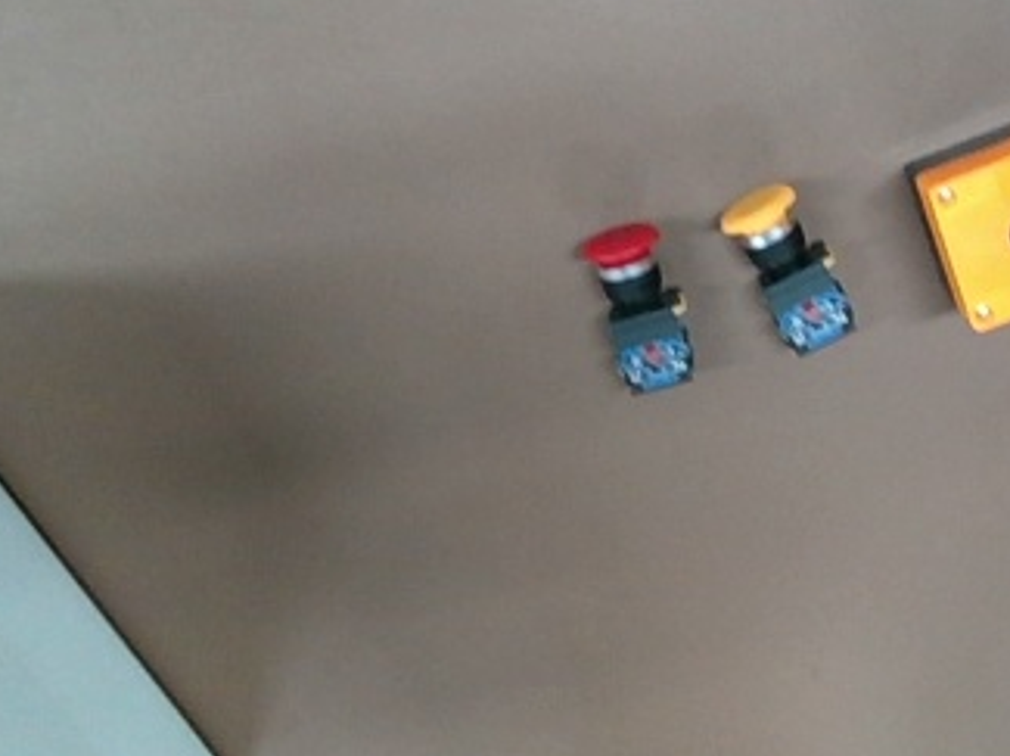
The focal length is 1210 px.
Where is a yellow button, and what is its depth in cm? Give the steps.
Position in the image: (759, 213)
Edge pixels: (723, 225), (796, 198)
Size in pixels = √((796 − 723)² + (225 − 198)²) = 78 px
Real size ≈ 3.6 cm
Depth = focal length × real size ÷ size in pixels = 1210 × 3.6 ÷ 78 = 55.8 cm
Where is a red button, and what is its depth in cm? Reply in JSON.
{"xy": [616, 247], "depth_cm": 56.7}
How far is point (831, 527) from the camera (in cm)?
64.4
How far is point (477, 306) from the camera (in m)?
0.600
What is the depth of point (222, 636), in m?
0.666
